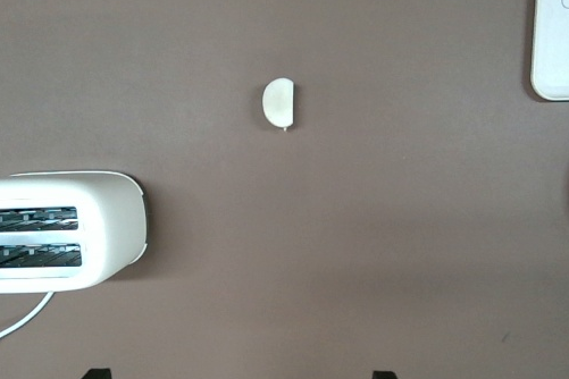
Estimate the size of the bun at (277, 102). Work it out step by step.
Actual size ≈ 6.3 cm
Edge pixels: (277, 126), (279, 78)
Size in the image = sqrt((279 - 277)^2 + (126 - 78)^2) = 48 px
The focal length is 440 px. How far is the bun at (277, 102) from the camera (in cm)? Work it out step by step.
Depth = focal length * actual size / size in the image = 440 * 6.3 / 48 = 57.8 cm
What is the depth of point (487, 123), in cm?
61.3
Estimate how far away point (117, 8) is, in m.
0.594
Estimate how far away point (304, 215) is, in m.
0.636
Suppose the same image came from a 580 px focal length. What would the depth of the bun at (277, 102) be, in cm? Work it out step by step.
Depth = focal length * actual size / size in the image = 580 * 6.3 / 48 = 76.1 cm
